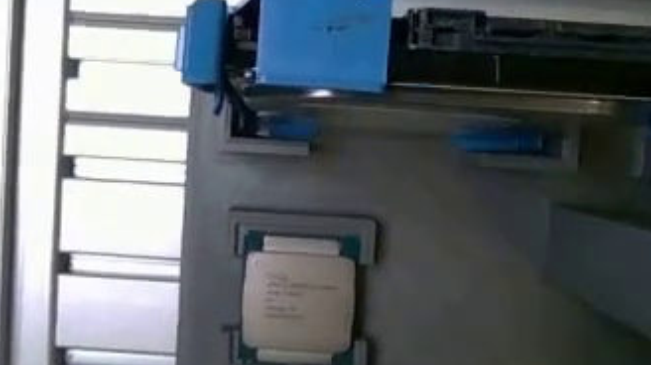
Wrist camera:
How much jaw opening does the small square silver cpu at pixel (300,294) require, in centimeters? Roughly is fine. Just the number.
4
